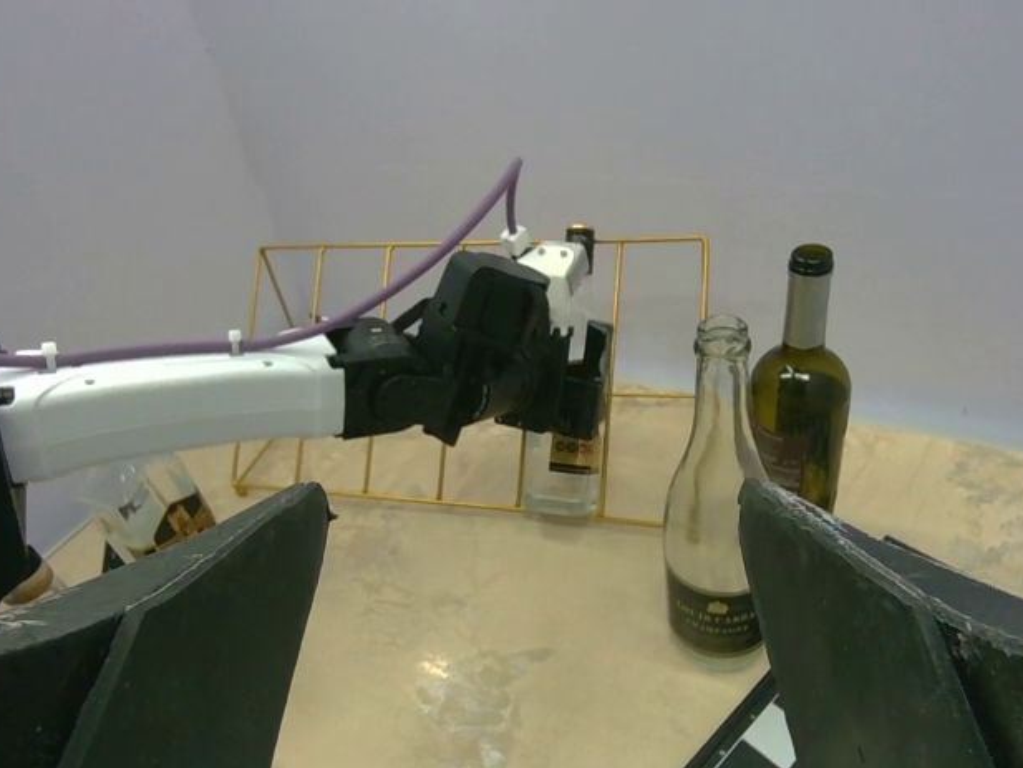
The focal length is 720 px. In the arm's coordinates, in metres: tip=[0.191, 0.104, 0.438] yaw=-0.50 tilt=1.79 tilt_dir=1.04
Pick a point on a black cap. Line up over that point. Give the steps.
Black cap: at (811, 261)
Spot straight below the gripper: below the image
Error right in the image: about 0.169 m
Error up in the image: about 0.334 m
Image right, in the arm's axes = (cos(yaw), sin(yaw)) = (cos(-0.50), sin(-0.50)) = (0.878, -0.479)
Image up, in the arm's axes = (-sin(yaw), cos(yaw)) = (0.479, 0.878)
Move = error right * image right + error up * image up = 0.169 * (0.878, -0.479) + 0.334 * (0.479, 0.878) = (0.308, 0.212) m
Target = tip + move = (0.191, 0.104) + (0.308, 0.212) = (0.499, 0.316) m
Distance to move = sqrt(0.308^2 + 0.212^2) = 0.374 m
Lined up before the move (within 0.02 m)? 0.374 >= 0.02, so no
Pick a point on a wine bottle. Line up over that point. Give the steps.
Wine bottle: at (713, 621)
Spot straight below the gripper: below the image
Error right in the image: about 0.081 m
Error up in the image: about 0.237 m
Image right, in the arm's axes = (cos(yaw), sin(yaw)) = (cos(-0.50), sin(-0.50)) = (0.878, -0.479)
Image up, in the arm's axes = (-sin(yaw), cos(yaw)) = (0.479, 0.878)
Move = error right * image right + error up * image up = 0.081 * (0.878, -0.479) + 0.237 * (0.479, 0.878) = (0.185, 0.169) m
Target = tip + move = (0.191, 0.104) + (0.185, 0.169) = (0.376, 0.273) m
Distance to move = sqrt(0.185^2 + 0.169^2) = 0.251 m
Lined up before the move (within 0.02 m)? 0.251 >= 0.02, so no
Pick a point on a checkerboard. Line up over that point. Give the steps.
Checkerboard: at (741, 763)
Spot straight below the gripper: below the image
Error right in the image: about 0.084 m
Error up in the image: about 0.162 m
Image right, in the arm's axes = (cos(yaw), sin(yaw)) = (cos(-0.50), sin(-0.50)) = (0.878, -0.479)
Image up, in the arm's axes = (-sin(yaw), cos(yaw)) = (0.479, 0.878)
Move = error right * image right + error up * image up = 0.084 * (0.878, -0.479) + 0.162 * (0.479, 0.878) = (0.151, 0.102) m
Target = tip + move = (0.191, 0.104) + (0.151, 0.102) = (0.342, 0.206) m
Distance to move = sqrt(0.151^2 + 0.102^2) = 0.182 m
Lined up before the move (within 0.02 m)? 0.182 >= 0.02, so no
